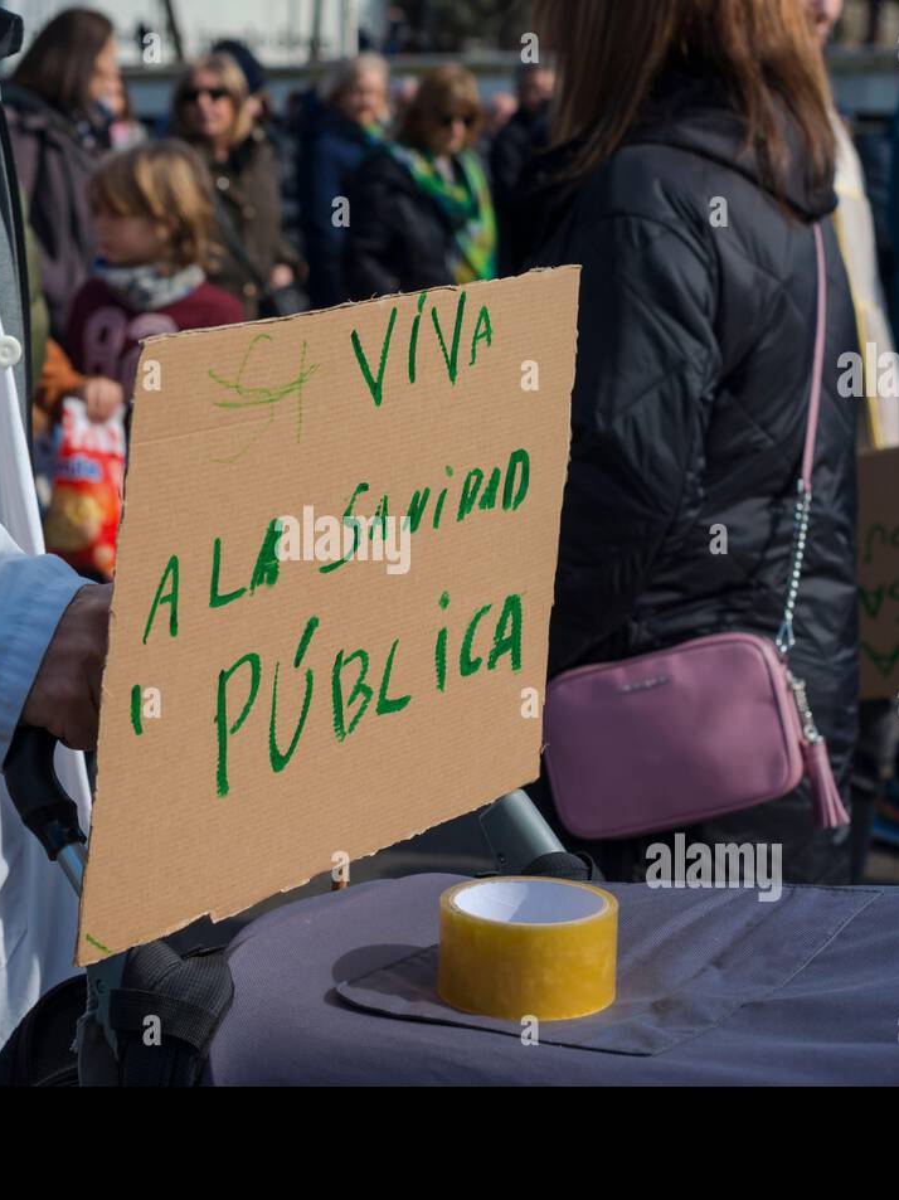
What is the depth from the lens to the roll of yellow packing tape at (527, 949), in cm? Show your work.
Edges: (439, 948), (617, 948)
Real size across the view ≈ 11.6 cm
Apparent size = 617 - 439 = 178 px
Focal length ≈ 1790 px
Distance from the camera = focal length · real size / apparent size = 1790 · 11.6 / 178 = 116.7 cm
